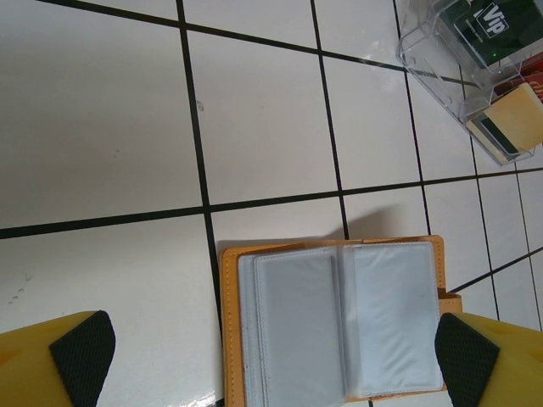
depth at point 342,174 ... 235 mm
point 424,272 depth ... 221 mm
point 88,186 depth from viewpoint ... 147 mm
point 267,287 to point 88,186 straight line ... 101 mm
